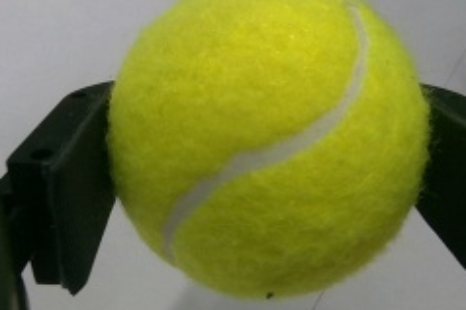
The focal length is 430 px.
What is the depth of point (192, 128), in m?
0.076
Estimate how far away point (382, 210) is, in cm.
8.0
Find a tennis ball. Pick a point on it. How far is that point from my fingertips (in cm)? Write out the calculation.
Where the fingertips would meet: at (251, 130), depth ≈ 10.8 cm
Tennis ball: at (269, 108), depth ≈ 7.3 cm
Forward = object depth - fingertip depth = 7.3 - 10.8 = -3.5 cm
Right of the fingertips ≈ 0.1 cm
Down from the fingertips ≈ -0.2 cm
Straight-line distance = √(forward² + right² + down²) = √((-3.5)² + 0.1² + (-0.2)²) = 3.5 cm
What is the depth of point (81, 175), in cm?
8.3
